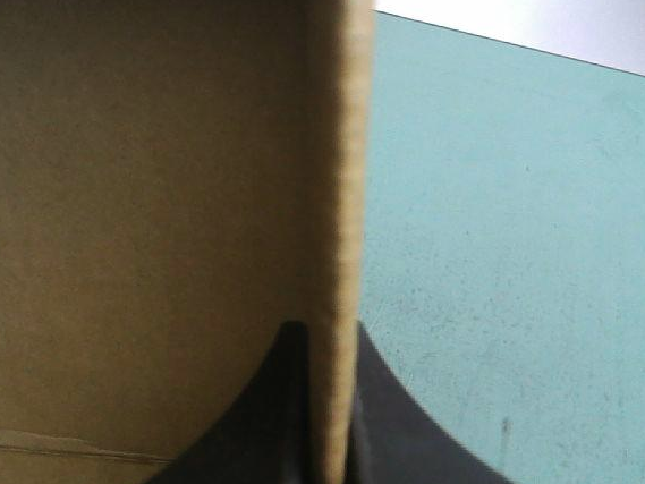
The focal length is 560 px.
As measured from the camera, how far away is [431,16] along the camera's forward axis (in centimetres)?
54.4

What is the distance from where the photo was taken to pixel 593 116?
52.3 centimetres

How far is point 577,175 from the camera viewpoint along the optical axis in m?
0.49

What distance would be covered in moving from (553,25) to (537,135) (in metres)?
0.14

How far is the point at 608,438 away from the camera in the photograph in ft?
1.34

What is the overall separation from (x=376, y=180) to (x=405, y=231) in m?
0.05

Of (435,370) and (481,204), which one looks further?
(481,204)

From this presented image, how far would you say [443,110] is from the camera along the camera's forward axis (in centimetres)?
50.2

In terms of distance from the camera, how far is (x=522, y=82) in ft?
1.73

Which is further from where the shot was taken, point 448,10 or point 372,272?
point 448,10

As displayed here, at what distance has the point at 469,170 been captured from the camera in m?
0.48

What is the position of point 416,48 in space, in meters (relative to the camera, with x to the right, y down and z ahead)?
(0.089, -0.185, 0.527)

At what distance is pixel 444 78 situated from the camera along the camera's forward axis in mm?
517

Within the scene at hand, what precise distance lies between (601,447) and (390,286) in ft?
0.60

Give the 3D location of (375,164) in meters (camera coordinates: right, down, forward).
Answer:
(0.045, -0.065, 0.470)

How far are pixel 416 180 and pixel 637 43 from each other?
29.9 centimetres

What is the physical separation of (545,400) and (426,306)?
0.10 meters

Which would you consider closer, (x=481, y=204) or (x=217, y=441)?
(x=217, y=441)

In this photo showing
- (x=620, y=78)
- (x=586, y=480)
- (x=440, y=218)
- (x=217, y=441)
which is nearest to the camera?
(x=217, y=441)

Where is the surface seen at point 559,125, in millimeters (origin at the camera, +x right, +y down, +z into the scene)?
(216, -107, 513)

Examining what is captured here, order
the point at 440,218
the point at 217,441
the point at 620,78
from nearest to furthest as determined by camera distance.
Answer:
the point at 217,441, the point at 440,218, the point at 620,78

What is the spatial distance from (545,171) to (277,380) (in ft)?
1.49

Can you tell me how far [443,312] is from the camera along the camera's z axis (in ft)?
1.40
